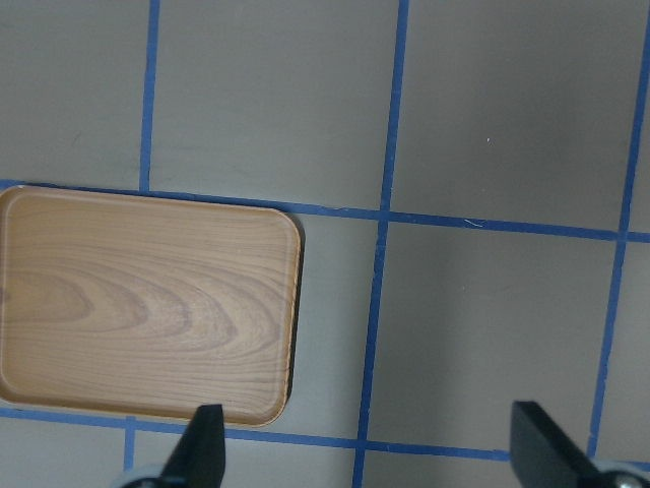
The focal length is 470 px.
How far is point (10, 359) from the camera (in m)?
0.489
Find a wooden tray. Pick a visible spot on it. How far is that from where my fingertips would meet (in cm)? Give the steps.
Where the fingertips would meet: pixel (364, 414), depth: about 16.0 cm
Wooden tray: pixel (145, 305), depth: about 48.5 cm
Ahead = object depth - fingertip depth = 48.5 - 16.0 = 32.5 cm
Right of the fingertips: about -20.0 cm
Down from the fingertips: about 0.4 cm
Total distance = sqrt(ahead^2 + right^2 + down^2) = sqrt(32.5^2 + (-20.0)^2 + 0.4^2) = 38.2 cm
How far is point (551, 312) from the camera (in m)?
0.485
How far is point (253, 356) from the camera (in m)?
0.488
